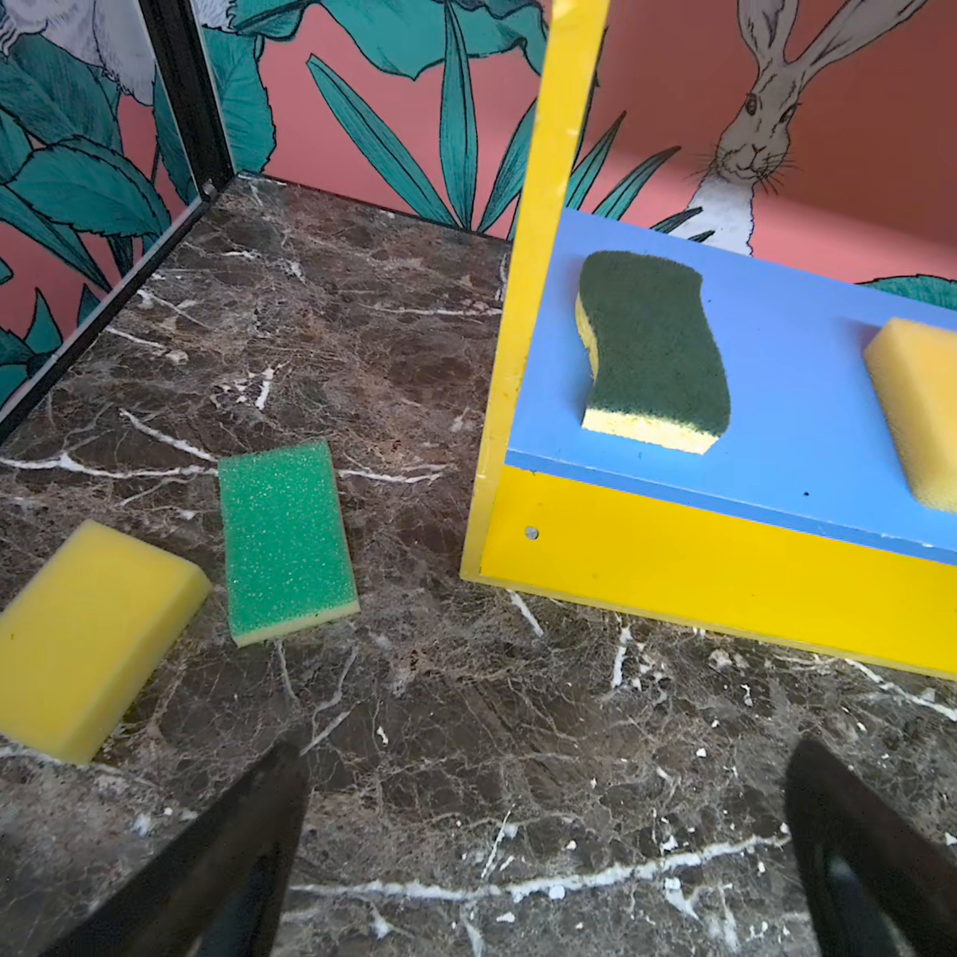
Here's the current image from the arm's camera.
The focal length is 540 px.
- In a mirrored copy of this image, which would be further right, the smooth yellow foam block at pixel 72,639 or the bright green scouring sponge?
- the smooth yellow foam block
- Measuring horizontal pixel position from the image's left edge, is the smooth yellow foam block at pixel 72,639 nearer to that edge than the bright green scouring sponge?
- yes
